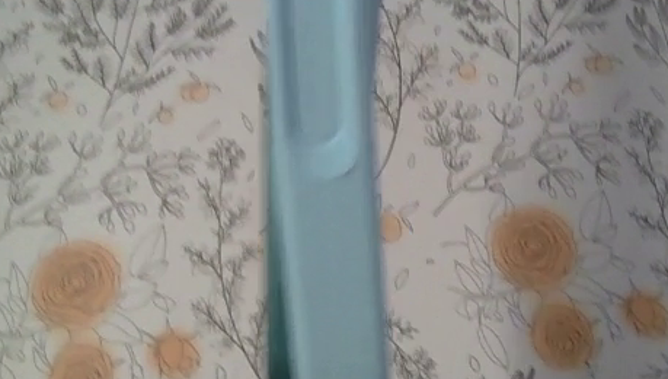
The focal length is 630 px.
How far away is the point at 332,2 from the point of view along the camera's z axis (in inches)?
2.72

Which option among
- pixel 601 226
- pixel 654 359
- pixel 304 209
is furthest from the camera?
pixel 601 226

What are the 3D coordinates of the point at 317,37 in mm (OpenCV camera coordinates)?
(-2, -17, 69)

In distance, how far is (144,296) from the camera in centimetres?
27.3

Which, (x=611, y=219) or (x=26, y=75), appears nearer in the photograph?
(x=611, y=219)

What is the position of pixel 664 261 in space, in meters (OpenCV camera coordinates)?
(0.148, 0.032, 0.273)

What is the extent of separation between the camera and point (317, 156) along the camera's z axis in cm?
7.0

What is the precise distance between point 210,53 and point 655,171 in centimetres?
22.6

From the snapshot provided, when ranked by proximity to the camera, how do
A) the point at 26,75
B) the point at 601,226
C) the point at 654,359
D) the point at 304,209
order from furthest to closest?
the point at 26,75, the point at 601,226, the point at 654,359, the point at 304,209

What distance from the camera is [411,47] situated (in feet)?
1.05

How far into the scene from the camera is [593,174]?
291 mm

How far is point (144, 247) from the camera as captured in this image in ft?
0.93

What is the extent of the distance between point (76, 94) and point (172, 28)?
0.192 ft

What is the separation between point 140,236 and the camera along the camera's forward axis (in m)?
0.28

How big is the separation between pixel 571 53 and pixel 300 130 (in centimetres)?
28.6

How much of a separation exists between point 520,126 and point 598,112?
4.0 centimetres

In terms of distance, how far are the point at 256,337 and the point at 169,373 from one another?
39mm

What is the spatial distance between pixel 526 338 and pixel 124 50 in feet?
0.79

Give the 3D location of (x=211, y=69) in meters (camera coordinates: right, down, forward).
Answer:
(-0.061, -0.060, 0.319)

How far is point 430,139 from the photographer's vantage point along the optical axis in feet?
0.98

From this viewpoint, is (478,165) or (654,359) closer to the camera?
(654,359)

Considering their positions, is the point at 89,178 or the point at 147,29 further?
the point at 147,29

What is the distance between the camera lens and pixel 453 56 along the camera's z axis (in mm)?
319
